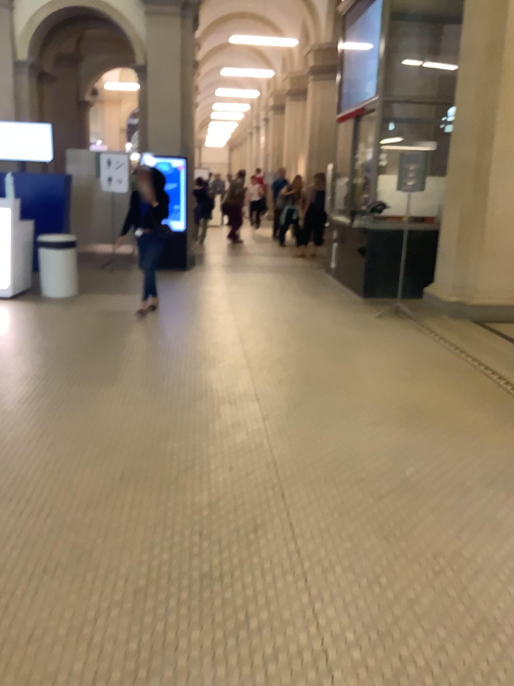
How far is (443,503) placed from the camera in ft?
9.34

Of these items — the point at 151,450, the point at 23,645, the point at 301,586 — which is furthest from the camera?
the point at 151,450

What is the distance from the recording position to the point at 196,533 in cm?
253

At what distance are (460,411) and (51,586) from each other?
2.84 metres

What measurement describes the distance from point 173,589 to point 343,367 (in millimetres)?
2872

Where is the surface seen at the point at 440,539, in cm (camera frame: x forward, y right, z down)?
(256, 78, 84)

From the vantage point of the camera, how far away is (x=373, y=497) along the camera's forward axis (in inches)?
113

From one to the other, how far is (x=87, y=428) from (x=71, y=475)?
58cm

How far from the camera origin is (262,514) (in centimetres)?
270

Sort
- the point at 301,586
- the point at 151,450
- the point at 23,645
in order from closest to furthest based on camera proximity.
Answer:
the point at 23,645 < the point at 301,586 < the point at 151,450

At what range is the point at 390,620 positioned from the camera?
6.81 feet

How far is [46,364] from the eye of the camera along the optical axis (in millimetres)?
4560

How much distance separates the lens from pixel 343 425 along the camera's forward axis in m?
3.72

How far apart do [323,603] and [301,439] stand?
140 cm

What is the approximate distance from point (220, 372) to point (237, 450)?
128cm

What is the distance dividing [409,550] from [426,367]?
8.60 ft

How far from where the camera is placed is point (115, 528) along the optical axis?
254 cm

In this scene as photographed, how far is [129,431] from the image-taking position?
11.5 ft

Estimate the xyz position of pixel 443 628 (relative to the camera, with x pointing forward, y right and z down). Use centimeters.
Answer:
(205, 63, 97)

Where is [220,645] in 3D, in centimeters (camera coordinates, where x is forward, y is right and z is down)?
(193, -12, 97)

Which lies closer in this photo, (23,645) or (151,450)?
(23,645)
